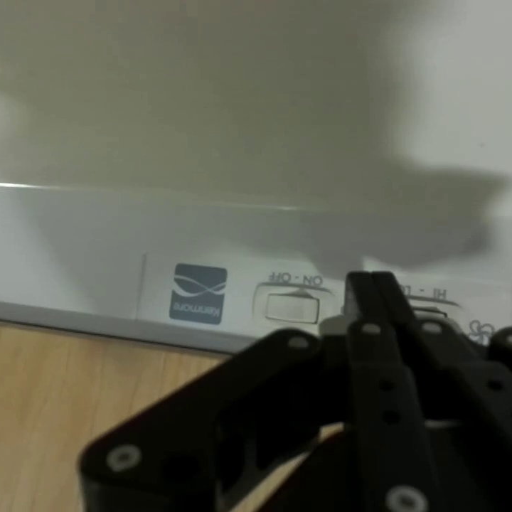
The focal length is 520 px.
<question>the Kenmore badge how wide
Use millimetres.</question>
<answer>23 millimetres.</answer>
<question>please estimate depth for the control strip
Use millimetres.</question>
<answer>206 millimetres.</answer>
<question>How far does the control strip at [242, 302] sit from the ON-OFF switch at [292, 306]? Use millimetres.</question>
<answer>21 millimetres.</answer>
